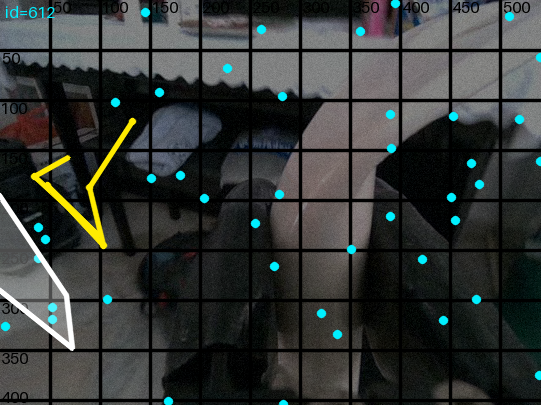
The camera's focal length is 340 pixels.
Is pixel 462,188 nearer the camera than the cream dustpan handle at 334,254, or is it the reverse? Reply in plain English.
Comparing how far pixel 462,188 and the cream dustpan handle at 334,254 are from the camera, the nearer is the cream dustpan handle at 334,254.

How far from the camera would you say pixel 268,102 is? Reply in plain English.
From where the picture was taken, pixel 268,102 is about 74.8 cm away.

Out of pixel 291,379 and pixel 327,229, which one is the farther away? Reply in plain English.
Checking pixel 291,379 against pixel 327,229, the farther from the camera turns out to be pixel 291,379.

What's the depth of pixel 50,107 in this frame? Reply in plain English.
The distance between the lens and pixel 50,107 is 118.8 cm.

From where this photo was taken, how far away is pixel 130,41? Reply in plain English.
From the lens, pixel 130,41 is about 82.9 cm away.

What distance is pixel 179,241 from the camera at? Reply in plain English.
In this image, the depth of pixel 179,241 is roughly 86.4 cm.

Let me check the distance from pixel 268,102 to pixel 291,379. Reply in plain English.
Measured in 3D, the distance from pixel 268,102 to pixel 291,379 is 71.0 cm.

